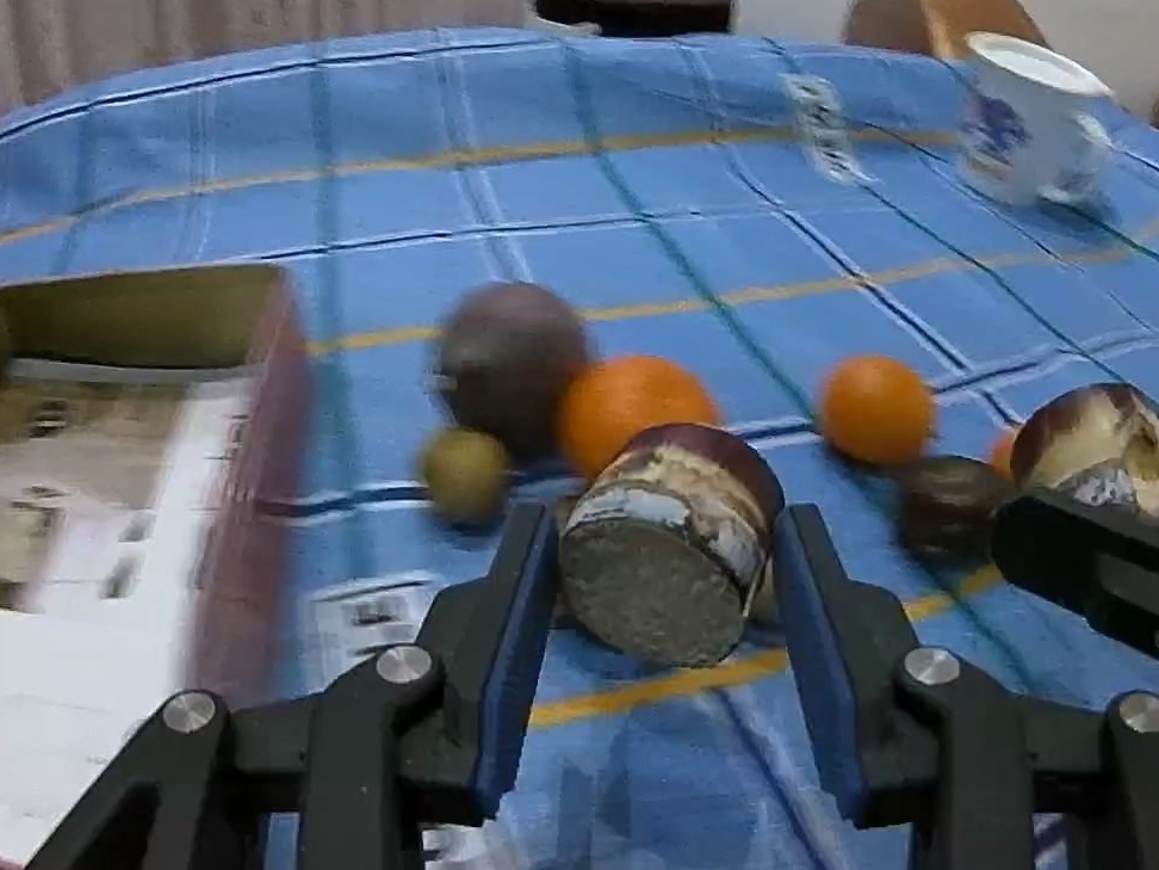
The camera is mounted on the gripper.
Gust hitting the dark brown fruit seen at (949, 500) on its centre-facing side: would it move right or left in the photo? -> right
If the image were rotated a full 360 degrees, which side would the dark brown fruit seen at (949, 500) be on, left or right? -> right
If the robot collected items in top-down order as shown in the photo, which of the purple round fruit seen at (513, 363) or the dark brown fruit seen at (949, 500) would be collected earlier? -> the purple round fruit
